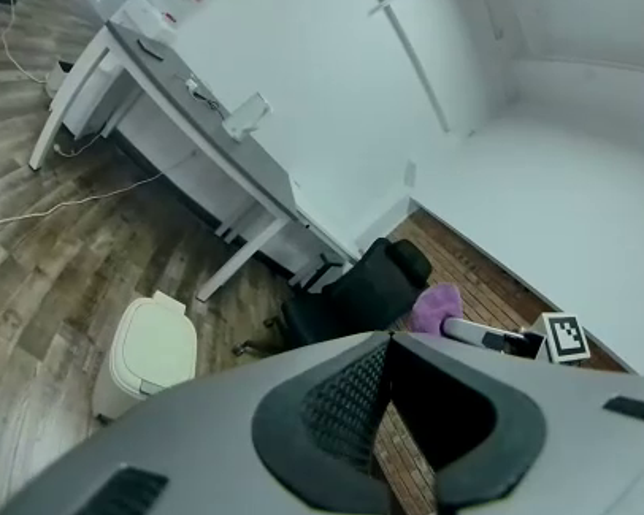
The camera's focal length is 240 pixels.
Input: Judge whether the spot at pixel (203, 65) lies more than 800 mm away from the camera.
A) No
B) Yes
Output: B) Yes
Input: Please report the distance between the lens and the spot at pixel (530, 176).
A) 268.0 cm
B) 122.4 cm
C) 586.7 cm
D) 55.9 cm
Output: B) 122.4 cm
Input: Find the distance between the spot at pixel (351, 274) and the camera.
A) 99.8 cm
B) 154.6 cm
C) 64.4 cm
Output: B) 154.6 cm
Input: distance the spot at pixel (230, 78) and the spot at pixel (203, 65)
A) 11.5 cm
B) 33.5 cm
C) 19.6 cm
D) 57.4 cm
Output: C) 19.6 cm
